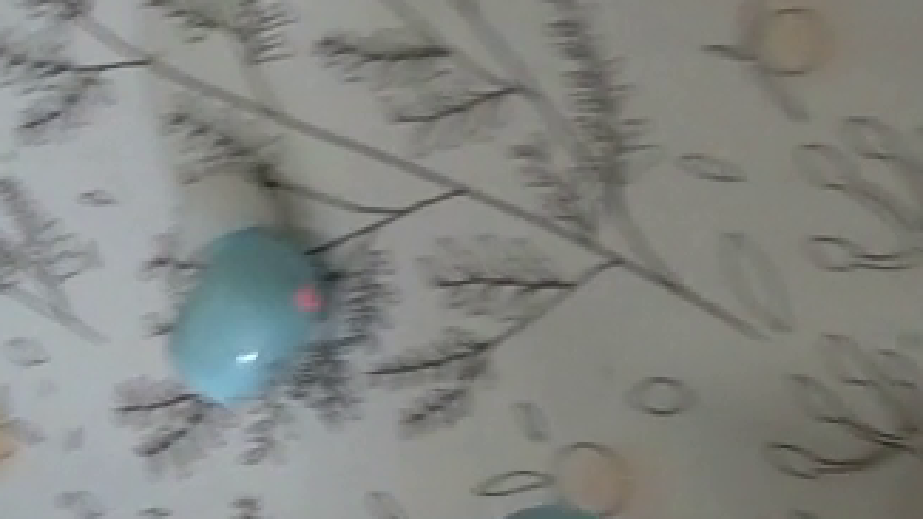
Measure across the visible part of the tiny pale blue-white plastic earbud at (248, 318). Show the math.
Real size ≈ 2.6 cm
Opposite edges: (237, 398), (266, 198)
Apparent size = √((266 − 237)² + (398 − 198)²) = 202 px
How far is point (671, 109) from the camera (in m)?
0.121
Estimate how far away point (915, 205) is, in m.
0.112
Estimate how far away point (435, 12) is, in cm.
13.0
